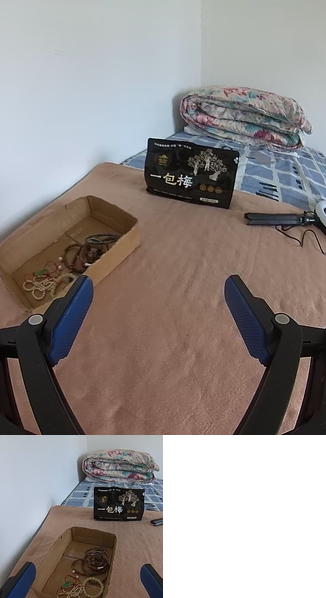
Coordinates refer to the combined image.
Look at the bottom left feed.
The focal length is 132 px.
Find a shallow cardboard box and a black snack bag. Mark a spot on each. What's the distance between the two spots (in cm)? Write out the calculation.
Shallow cardboard box: at (108, 580), depth ≈ 27.7 cm
Black snack bag: at (119, 504), depth ≈ 56.1 cm
Offset across the image ≈ 23.7 cm
Depth offset = 56.1 − 27.7 = 28.4 cm
Total distance = √(offset across the image² + depth offset²) = √(23.7² + 28.4²) = 37.0 cm
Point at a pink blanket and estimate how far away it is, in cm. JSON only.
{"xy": [129, 546], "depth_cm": 45.0}
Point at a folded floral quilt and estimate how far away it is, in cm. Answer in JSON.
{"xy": [120, 466], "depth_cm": 108.9}
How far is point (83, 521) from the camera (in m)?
0.592
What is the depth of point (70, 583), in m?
0.322
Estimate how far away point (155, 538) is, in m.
0.476
